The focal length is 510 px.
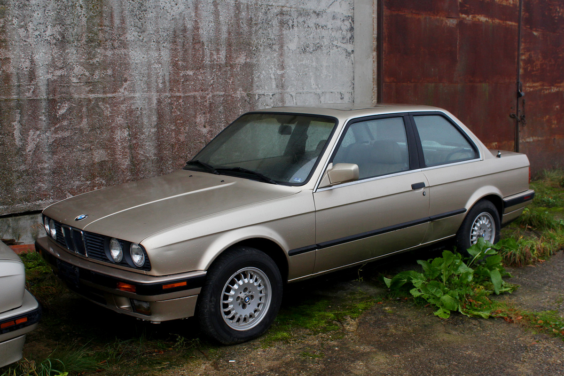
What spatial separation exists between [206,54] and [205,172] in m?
2.46

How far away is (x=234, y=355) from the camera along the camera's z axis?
3320 mm

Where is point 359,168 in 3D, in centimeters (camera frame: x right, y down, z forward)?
(62, -16, 410)

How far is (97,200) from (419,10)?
20.6ft

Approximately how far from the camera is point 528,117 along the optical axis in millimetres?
9812

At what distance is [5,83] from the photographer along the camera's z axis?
5145 millimetres

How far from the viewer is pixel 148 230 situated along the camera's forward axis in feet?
10.2

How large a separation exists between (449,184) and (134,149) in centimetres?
347

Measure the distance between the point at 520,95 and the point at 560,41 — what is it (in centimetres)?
160

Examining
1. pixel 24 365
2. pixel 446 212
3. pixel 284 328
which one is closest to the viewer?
pixel 24 365

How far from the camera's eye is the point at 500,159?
5117 millimetres

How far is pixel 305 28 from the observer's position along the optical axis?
7.05m

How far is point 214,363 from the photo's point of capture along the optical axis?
322 cm

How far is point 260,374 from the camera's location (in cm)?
309

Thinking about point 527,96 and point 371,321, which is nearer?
point 371,321

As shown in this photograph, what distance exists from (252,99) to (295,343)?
389cm

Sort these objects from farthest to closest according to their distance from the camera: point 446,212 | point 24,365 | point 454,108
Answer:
point 454,108 > point 446,212 > point 24,365

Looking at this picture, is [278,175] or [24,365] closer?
[24,365]

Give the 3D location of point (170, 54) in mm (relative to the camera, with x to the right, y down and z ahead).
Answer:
(-1296, -1553, 5988)

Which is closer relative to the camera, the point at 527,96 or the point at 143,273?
the point at 143,273

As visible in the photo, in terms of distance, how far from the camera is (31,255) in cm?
520

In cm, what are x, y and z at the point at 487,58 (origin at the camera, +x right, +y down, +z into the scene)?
(362, -229, 905)

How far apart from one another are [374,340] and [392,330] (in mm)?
216
